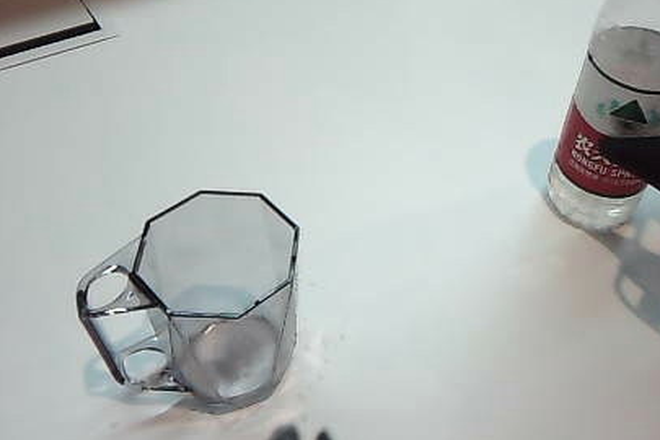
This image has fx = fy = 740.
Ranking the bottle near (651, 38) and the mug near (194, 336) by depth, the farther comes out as the bottle.
